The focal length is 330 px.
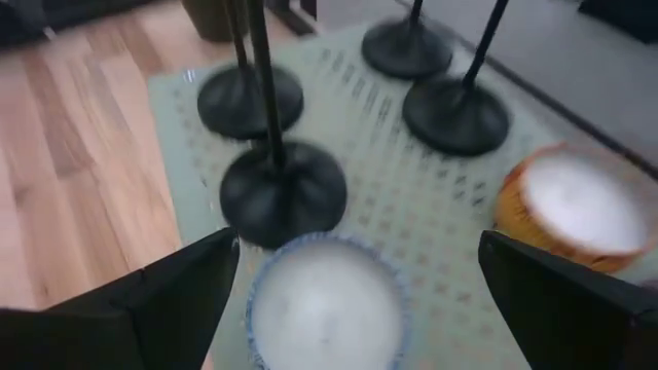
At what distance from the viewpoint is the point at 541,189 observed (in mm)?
160

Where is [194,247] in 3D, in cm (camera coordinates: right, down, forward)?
(-3.6, 1.6, 8.9)

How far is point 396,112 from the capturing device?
0.728 feet

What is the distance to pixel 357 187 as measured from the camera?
190 mm

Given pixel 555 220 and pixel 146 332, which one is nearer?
pixel 146 332

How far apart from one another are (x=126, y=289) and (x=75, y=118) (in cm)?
46.0

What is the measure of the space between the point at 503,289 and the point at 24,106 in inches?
22.24

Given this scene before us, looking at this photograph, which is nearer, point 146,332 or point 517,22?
point 146,332

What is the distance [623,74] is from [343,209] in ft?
7.918

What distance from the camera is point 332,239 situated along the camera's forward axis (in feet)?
0.456

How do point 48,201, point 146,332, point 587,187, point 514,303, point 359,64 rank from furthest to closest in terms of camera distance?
point 48,201 → point 359,64 → point 587,187 → point 514,303 → point 146,332

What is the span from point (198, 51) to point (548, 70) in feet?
6.676

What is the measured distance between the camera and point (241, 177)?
179 millimetres

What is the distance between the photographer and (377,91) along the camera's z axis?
231 mm

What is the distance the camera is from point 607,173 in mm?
167

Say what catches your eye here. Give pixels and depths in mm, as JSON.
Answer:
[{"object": "orange-cased tealight", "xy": [576, 206], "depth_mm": 159}, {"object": "candlesticks", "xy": [283, 190], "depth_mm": 167}, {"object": "white tealight", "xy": [324, 298], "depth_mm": 131}]

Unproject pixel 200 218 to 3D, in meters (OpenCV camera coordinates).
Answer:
(-0.068, 0.017, 0.175)

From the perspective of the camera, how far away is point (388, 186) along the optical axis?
191 millimetres
